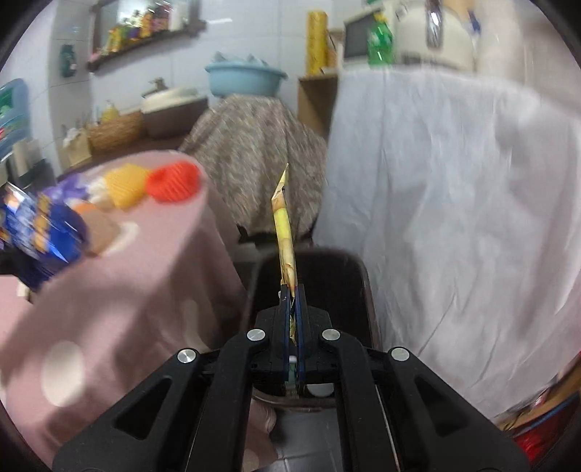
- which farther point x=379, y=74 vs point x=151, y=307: Point x=379, y=74
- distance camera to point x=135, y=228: 241 mm
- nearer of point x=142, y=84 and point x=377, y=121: Point x=377, y=121
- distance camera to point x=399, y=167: 318 mm
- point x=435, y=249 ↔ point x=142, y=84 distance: 1463 mm
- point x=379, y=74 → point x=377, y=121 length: 114 mm
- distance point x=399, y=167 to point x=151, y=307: 375 mm
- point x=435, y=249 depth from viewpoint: 238 mm
